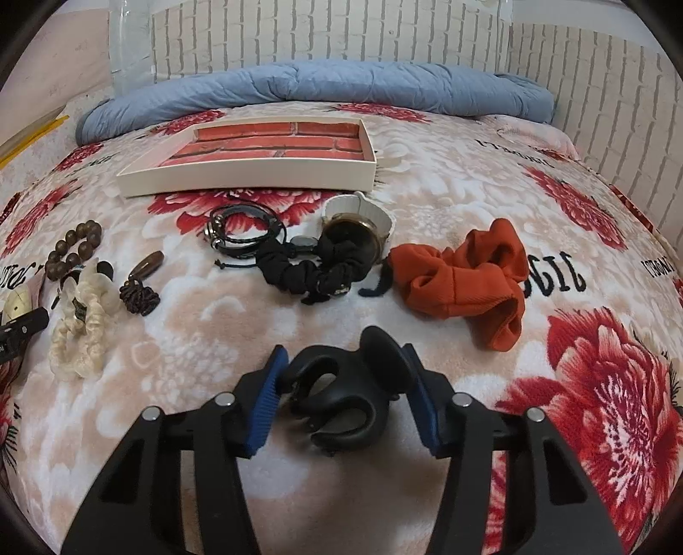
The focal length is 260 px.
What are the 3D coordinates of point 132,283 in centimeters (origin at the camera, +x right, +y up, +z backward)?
(-15.0, -0.2, -14.3)

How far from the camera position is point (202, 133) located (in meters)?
0.41

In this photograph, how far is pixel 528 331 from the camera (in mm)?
146

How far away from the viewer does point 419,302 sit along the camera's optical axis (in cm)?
13.7

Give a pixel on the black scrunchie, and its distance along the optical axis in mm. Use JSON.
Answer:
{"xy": [312, 267], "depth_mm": 154}

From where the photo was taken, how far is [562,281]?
18.7 centimetres

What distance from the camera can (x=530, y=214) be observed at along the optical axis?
0.895 ft

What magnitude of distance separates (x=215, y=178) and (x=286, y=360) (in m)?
0.23

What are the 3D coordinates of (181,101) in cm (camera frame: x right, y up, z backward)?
(-55.4, 61.3, -61.9)

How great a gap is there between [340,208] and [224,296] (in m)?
0.13

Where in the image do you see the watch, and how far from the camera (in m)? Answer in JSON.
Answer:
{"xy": [357, 222], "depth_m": 0.172}

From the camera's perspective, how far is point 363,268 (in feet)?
0.52

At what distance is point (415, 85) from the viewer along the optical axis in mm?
671

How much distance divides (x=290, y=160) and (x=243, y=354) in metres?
0.19

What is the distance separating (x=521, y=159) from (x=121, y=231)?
752 millimetres

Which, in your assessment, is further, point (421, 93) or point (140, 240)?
point (421, 93)

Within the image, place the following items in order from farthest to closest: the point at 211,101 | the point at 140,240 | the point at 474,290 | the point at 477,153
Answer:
1. the point at 211,101
2. the point at 477,153
3. the point at 140,240
4. the point at 474,290

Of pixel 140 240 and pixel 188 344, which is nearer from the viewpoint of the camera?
pixel 188 344

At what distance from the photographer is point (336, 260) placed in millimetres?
164
